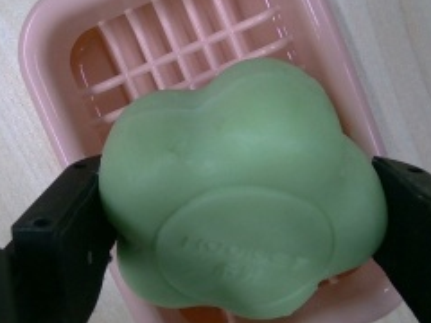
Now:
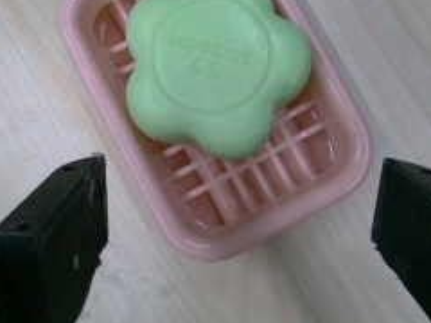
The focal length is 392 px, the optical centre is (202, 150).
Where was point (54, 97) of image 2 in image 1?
[19, 129]
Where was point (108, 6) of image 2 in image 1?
[92, 30]
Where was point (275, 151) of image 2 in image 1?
hidden
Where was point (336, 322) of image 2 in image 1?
out of view
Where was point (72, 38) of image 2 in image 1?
[39, 80]
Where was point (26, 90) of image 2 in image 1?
out of view
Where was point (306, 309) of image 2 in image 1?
out of view
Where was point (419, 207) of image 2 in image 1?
on the gripper
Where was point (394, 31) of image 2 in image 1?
out of view
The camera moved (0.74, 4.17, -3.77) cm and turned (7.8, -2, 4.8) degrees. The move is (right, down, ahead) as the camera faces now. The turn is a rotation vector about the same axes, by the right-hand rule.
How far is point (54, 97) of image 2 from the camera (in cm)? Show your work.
Match in image 1: (19, 129)
Lens distortion: small
With the camera's turn undone = (19, 129) rotated by (-7.8, 2, -4.8) degrees = (36, 197)
Parallax in y = 197 - 97 = 100 px
Pixels from centre = 197 - 150 = 47 px
Depth = (focal length · move down - pixels from centre · move ahead) / parallax = (392 · 4.17 - 47 · (-3.77)) / 100 = (1634.64 - (-177.19)) / 100 = 1811.83 / 100 = 18.1 cm
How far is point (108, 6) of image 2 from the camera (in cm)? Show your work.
Match in image 1: (92, 30)
Lens distortion: small
With the camera's turn undone = (92, 30) rotated by (-7.8, 2, -4.8) degrees = (103, 96)
Parallax in y = 96 - 6 = 90 px
Pixels from centre = 96 - 150 = -54 px
Depth = (focal length · move down - pixels from centre · move ahead) / parallax = (392 · 4.17 - (-54) · (-3.77)) / 90 = (1634.64 - 203.58) / 90 = 1431.06 / 90 = 15.9 cm
